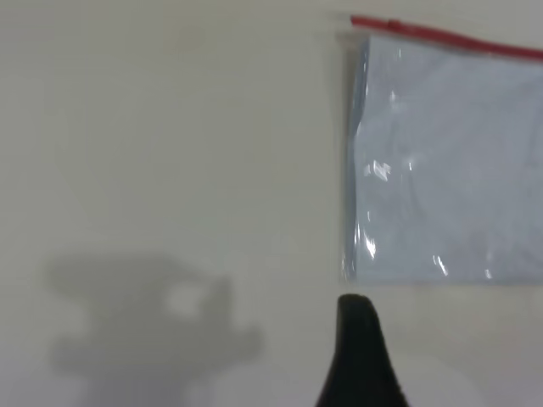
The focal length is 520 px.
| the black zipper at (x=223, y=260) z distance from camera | Can't see any black zipper |
